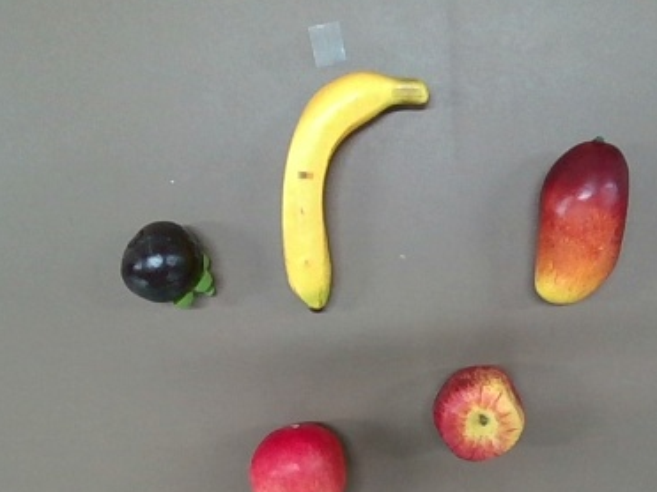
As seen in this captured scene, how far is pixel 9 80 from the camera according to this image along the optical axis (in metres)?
0.583

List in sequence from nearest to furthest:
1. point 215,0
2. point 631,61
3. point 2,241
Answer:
point 631,61
point 215,0
point 2,241

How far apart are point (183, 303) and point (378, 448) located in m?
0.202

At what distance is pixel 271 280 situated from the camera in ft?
1.864

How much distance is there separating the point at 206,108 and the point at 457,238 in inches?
8.73

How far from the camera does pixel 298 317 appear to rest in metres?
0.568

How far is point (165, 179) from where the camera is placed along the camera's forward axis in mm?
573

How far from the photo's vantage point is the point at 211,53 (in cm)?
55.8

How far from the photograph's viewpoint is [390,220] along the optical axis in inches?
21.63

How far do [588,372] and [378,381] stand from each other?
17.3 centimetres

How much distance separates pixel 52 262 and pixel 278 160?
8.27 inches

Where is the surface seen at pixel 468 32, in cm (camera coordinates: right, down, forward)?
(10.6, -15.9, 52.8)

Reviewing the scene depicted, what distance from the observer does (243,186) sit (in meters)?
0.564

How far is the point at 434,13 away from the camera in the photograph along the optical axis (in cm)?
53.0

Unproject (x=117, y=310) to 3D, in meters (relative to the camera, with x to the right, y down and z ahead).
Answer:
(-0.175, 0.055, 0.589)

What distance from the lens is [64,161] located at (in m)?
0.583

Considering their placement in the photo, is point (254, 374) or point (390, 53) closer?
point (390, 53)

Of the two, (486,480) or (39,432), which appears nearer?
(486,480)

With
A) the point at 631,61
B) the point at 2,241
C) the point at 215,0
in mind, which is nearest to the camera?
the point at 631,61

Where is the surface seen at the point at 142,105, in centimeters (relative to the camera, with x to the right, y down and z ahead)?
(-14.4, -10.9, 56.9)

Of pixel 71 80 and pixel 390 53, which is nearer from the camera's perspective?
pixel 390 53

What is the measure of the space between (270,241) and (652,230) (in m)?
0.303

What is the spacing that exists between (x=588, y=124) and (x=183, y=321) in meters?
0.361
